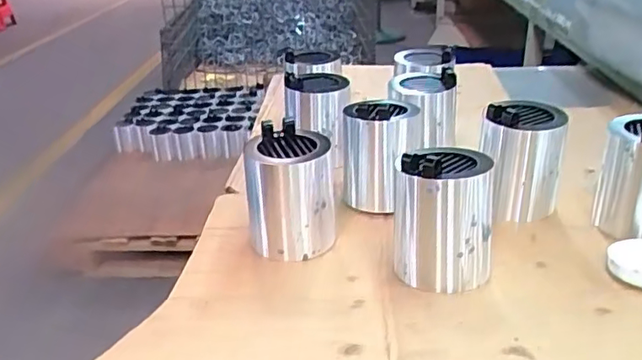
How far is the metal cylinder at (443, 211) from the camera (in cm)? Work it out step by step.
Opposite edges: (443, 147), (443, 293)
Physical size: about 13.3 cm
Size in the image = 293 - 147 = 146 px
Focal length: about 570 px
Depth = focal length * physical size / size in the image = 570 * 13.3 / 146 = 51.9 cm
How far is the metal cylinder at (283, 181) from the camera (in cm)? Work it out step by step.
Opposite edges: (284, 118), (294, 261)
Physical size: about 14.8 cm
Size in the image = sqrt((294 - 284)^2 + (261 - 118)^2) = 143 px
Depth = focal length * physical size / size in the image = 570 * 14.8 / 143 = 59.0 cm
